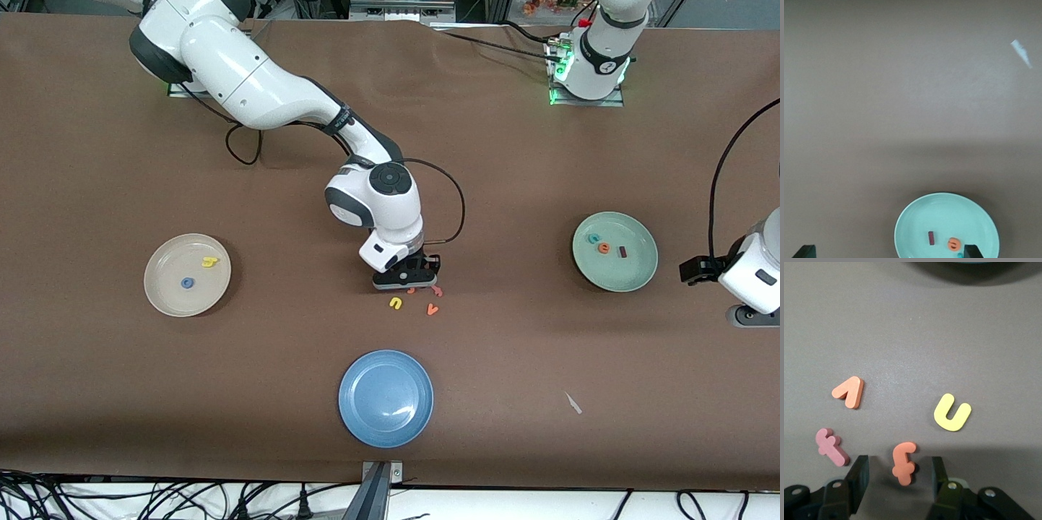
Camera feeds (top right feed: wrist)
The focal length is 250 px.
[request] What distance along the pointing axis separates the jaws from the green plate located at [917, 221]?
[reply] Roughly 0.328 meters
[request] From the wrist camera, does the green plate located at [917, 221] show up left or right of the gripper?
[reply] Right
